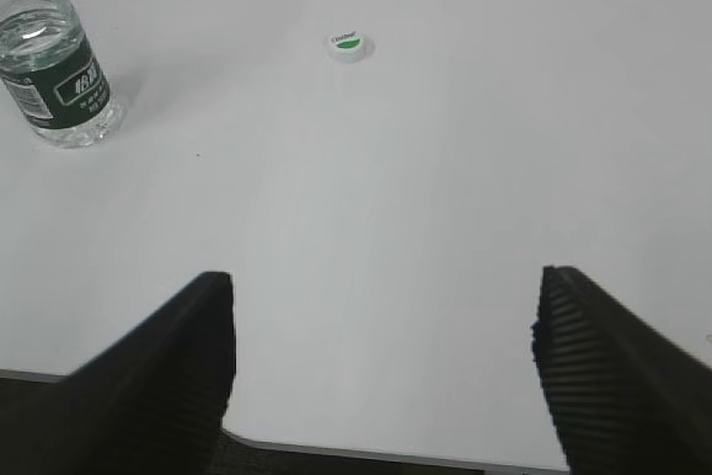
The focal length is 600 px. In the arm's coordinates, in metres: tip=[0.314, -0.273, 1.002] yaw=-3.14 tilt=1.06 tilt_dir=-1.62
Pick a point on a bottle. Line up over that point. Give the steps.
Bottle: pixel (53, 62)
Spot straight below the gripper: below the picture
Offset right in the picture ≈ -0.192 m
Offset up in the picture ≈ 0.240 m
Picture right, in the arm's axes = (cos(yaw), sin(yaw)) = (cos(-3.14), sin(-3.14)) = (-1.000, -0.002)
Picture up, in the arm's axes = (-sin(yaw), cos(yaw)) = (0.002, -1.000)
Move = offset right × picture right + offset up × picture up = -0.192 × (-1.000, -0.002) + 0.240 × (0.002, -1.000) = (0.192, -0.240) m
New position = tip + move = (0.314, -0.273) + (0.192, -0.240) = (0.506, -0.513) m
Distance to move = √(0.192² + (-0.240)²) = 0.307 m
Lined up already (within 0.02 m)? 0.307 ≥ 0.02, so no
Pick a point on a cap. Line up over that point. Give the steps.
Cap: pixel (347, 44)
Spot straight below the gripper: below the picture
Offset right in the picture ≈ -0.009 m
Offset up in the picture ≈ 0.342 m
Picture right, in the arm's axes = (cos(yaw), sin(yaw)) = (cos(-3.14), sin(-3.14)) = (-1.000, -0.002)
Picture up, in the arm's axes = (-sin(yaw), cos(yaw)) = (0.002, -1.000)
Move = offset right × picture right + offset up × picture up = -0.009 × (-1.000, -0.002) + 0.342 × (0.002, -1.000) = (0.010, -0.342) m
New position = tip + move = (0.314, -0.273) + (0.010, -0.342) = (0.324, -0.615) m
Distance to move = √(0.010² + (-0.342)²) = 0.342 m
Lined up already (within 0.02 m)? 0.342 ≥ 0.02, so no
